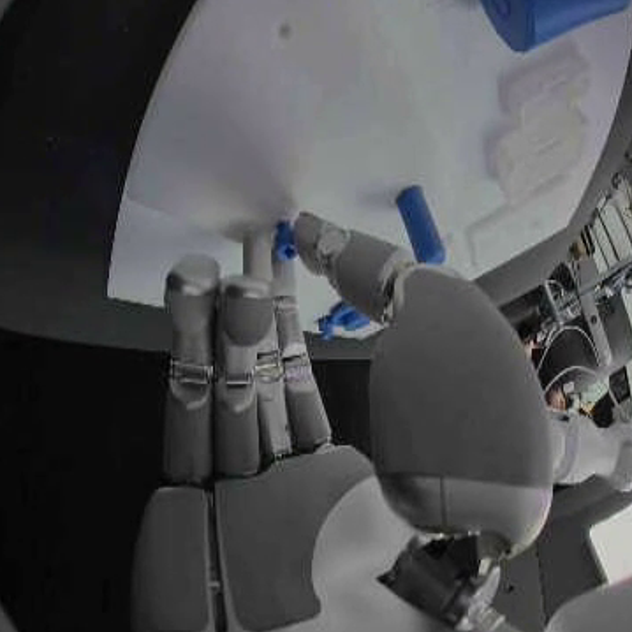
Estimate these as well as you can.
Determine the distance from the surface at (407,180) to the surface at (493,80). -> Around 68 mm.
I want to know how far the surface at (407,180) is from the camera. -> I'd estimate 126 mm.
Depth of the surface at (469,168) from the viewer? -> Roughly 122 mm.
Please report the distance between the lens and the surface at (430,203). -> The surface at (430,203) sits about 147 mm away.
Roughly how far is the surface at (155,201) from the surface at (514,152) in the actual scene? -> It's about 215 mm.
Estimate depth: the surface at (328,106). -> Estimated at 83 mm.
